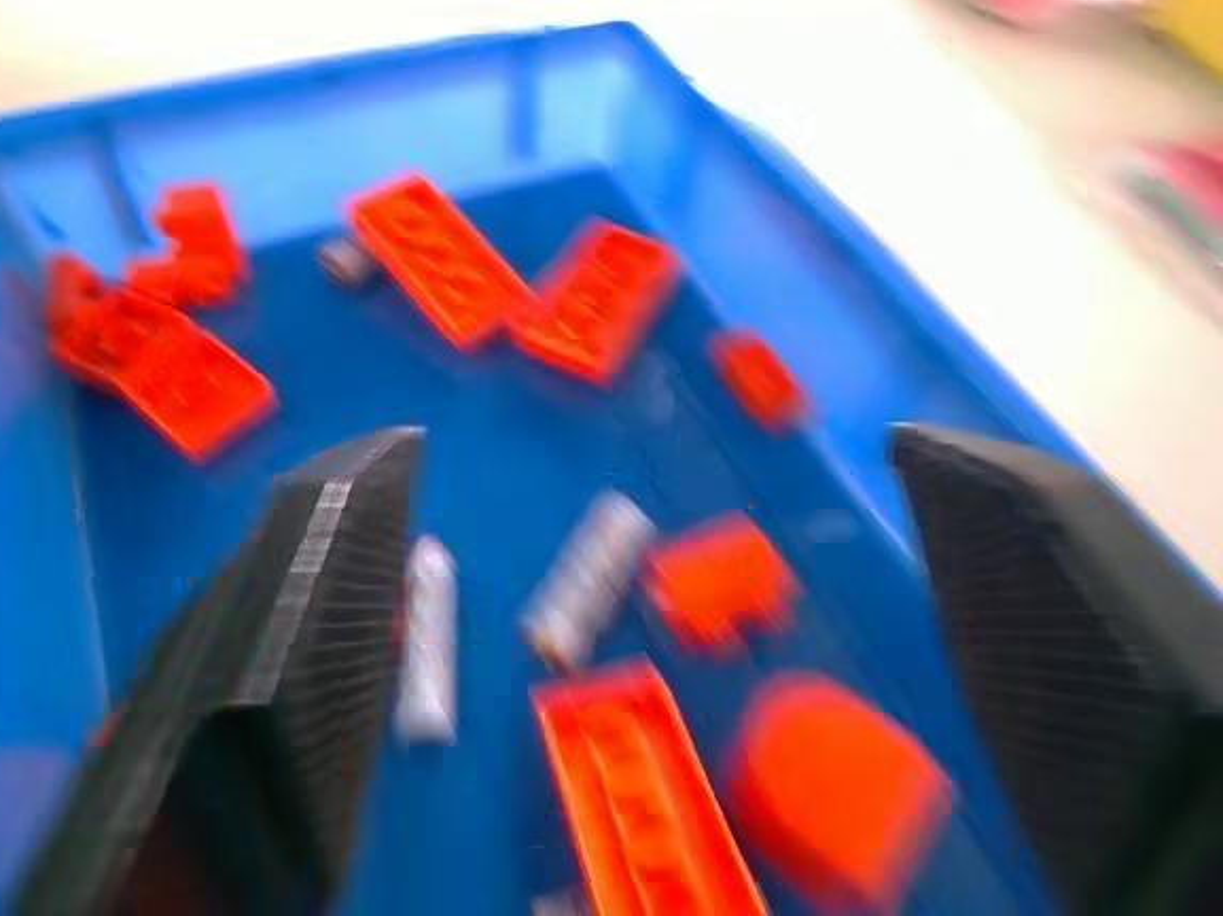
will need to grip the silvery-white battery @ (571, 609), how wide is it
In inches, please. Answer: 0.7 inches
